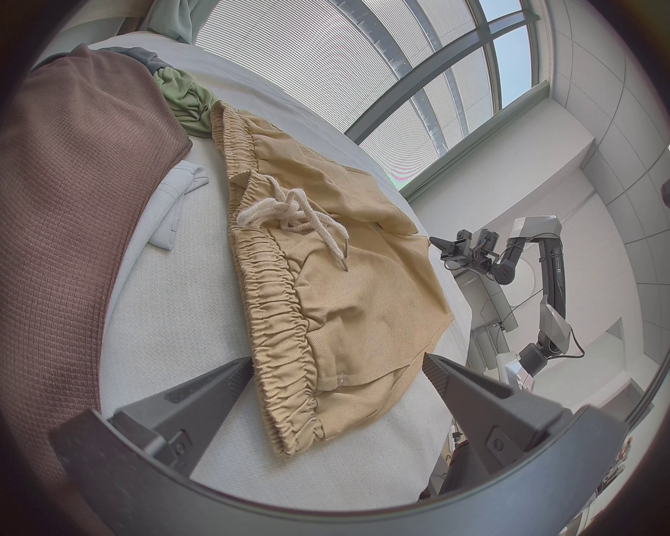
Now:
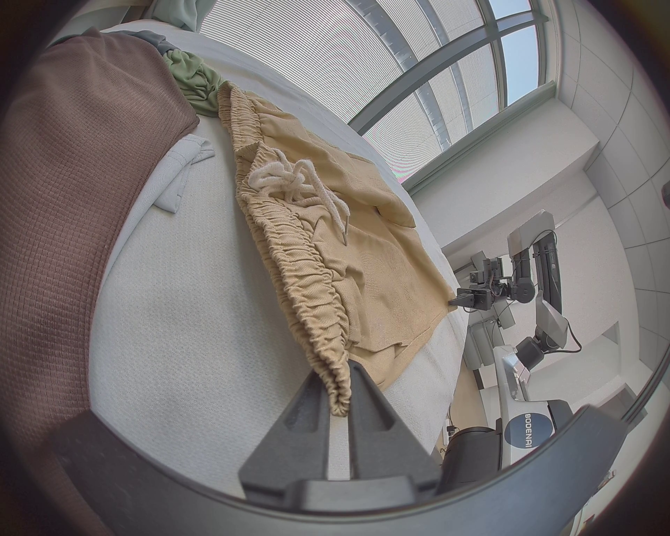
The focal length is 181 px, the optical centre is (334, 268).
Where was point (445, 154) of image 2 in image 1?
[442, 159]
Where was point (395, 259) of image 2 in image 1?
[395, 276]
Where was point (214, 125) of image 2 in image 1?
[207, 146]
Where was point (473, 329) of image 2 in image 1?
[476, 334]
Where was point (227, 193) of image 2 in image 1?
[222, 223]
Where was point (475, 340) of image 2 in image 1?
[478, 343]
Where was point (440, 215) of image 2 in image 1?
[440, 220]
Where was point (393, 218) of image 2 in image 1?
[395, 230]
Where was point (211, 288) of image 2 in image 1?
[211, 327]
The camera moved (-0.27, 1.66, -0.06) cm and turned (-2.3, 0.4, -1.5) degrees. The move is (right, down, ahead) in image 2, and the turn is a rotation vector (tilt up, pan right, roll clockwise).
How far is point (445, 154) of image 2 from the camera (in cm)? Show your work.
Same point in image 1: (442, 159)
Lens distortion: too large to triangulate
Depth ≈ 160.7 cm
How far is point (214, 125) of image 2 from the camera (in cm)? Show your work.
Same point in image 1: (207, 146)
Lens distortion: too large to triangulate
Depth ≈ 14.2 cm
